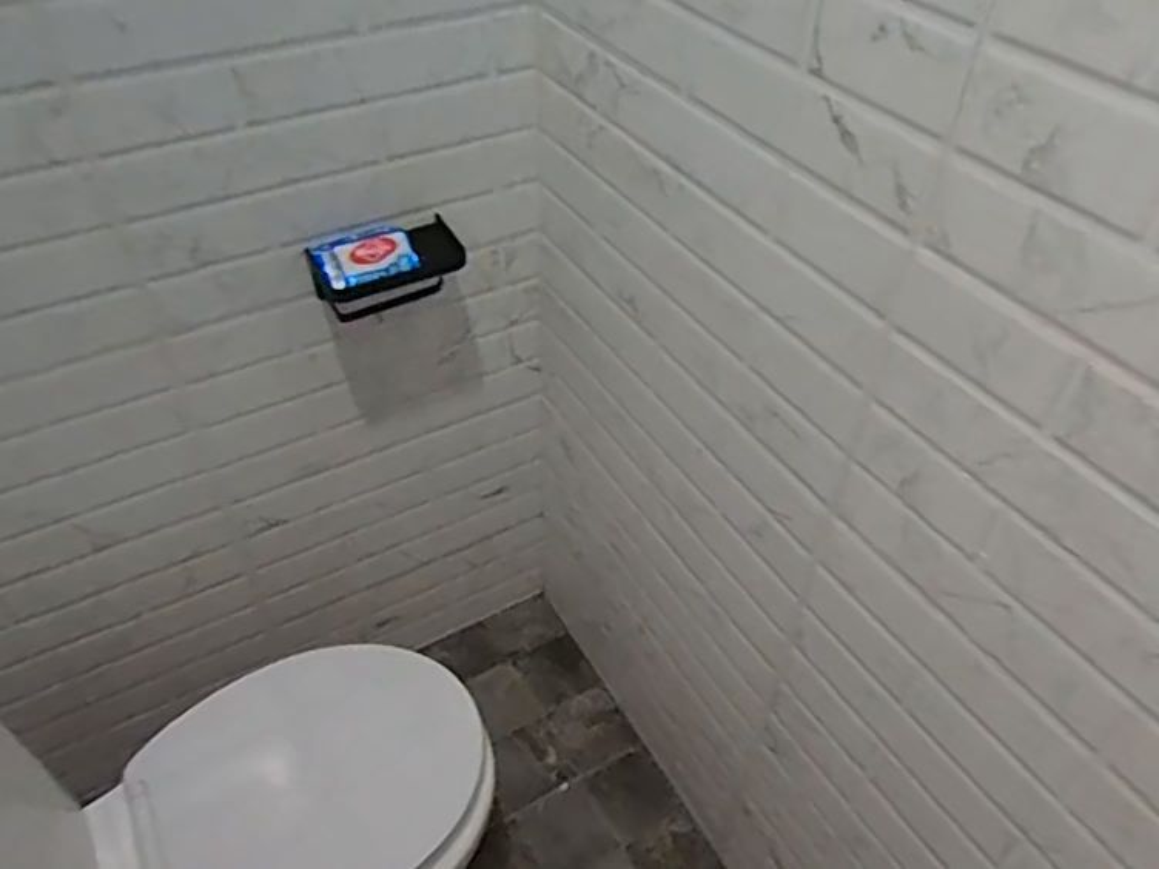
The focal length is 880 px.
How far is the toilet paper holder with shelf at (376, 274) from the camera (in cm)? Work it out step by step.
Edges: (314, 290), (463, 245)
Actual size: about 19.0 cm
Size in the image = sqrt((463 - 314)^2 + (290 - 245)^2) = 156 px
Distance from the camera = focal length * actual size / size in the image = 880 * 19.0 / 156 = 107.2 cm
